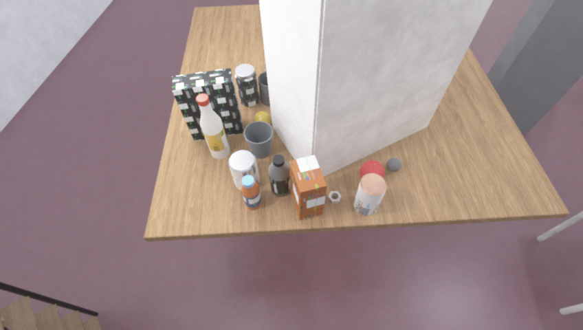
1. Who's farther from the camera here, the spot at (555, 285) or the ball at (394, 164)?
the spot at (555, 285)
2. How far off is the bottle at (280, 177) from whoever took this picture?
80.7 centimeters
3. How far does the camera sit from the box at (217, 96)?
88.2 centimeters
4. Distance, the box at (217, 96) to the ball at (394, 164)?
54.4 centimeters
5. Which is closest to the camera between the spot at (447, 104) and the spot at (366, 129)?
the spot at (366, 129)
6. Is it the case that the spot at (339, 141) lies farther from the camera than the spot at (429, 114)? (Y/N)
N
